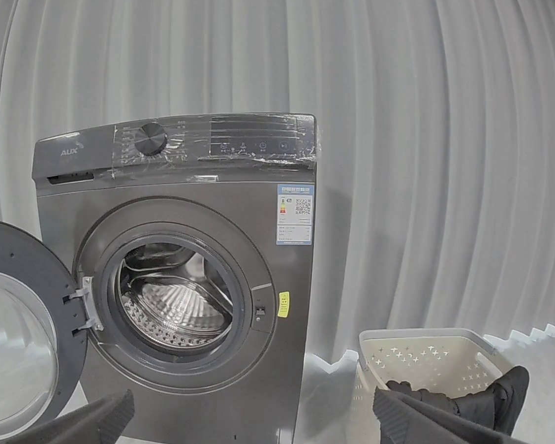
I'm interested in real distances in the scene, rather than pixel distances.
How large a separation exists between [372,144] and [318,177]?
0.778 feet

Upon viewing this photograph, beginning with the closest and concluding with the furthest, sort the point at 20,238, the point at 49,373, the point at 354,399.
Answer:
the point at 49,373 → the point at 20,238 → the point at 354,399

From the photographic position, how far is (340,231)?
0.925 metres

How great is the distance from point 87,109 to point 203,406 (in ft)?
3.615

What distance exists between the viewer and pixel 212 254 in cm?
47.3

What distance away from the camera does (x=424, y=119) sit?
35.26 inches

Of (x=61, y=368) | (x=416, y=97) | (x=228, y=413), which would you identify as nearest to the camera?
(x=61, y=368)

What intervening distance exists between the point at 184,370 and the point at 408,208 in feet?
2.938

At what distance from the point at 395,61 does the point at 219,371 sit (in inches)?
45.85

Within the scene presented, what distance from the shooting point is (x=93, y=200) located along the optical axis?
17.08 inches

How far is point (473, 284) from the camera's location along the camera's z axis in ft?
3.246

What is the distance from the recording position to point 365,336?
0.624 metres

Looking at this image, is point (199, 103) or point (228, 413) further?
point (199, 103)

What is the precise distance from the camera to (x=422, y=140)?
0.907 m

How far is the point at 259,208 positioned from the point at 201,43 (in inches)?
32.63

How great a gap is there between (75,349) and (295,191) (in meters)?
0.563

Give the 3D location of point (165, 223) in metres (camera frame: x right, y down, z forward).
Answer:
(-0.213, -0.001, 0.462)

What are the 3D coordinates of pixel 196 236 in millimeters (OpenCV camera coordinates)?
(-153, 25, 470)

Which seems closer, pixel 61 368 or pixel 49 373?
pixel 49 373

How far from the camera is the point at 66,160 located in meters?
0.414

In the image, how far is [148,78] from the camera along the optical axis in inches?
34.42

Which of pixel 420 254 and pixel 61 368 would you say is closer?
pixel 61 368

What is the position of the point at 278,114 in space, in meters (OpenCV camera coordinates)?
(0.005, -0.195, 0.458)
